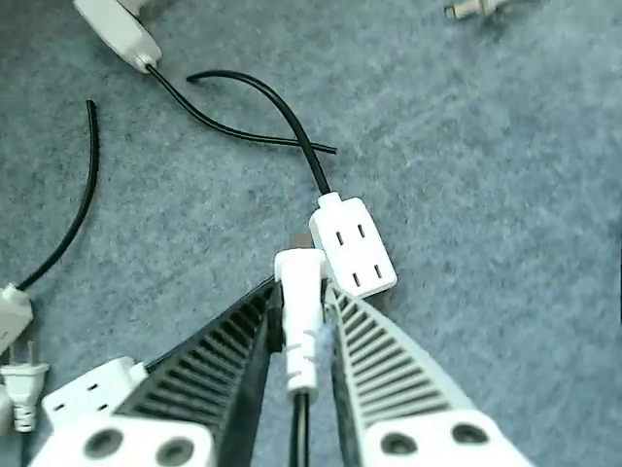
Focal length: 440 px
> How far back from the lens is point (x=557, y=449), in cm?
21 cm
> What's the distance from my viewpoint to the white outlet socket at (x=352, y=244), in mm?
234 mm
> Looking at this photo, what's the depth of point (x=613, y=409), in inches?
8 in
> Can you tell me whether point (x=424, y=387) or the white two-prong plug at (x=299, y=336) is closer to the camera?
Point (x=424, y=387)
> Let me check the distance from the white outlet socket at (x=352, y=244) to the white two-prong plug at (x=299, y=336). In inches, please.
5 in
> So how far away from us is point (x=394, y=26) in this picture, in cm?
27 cm
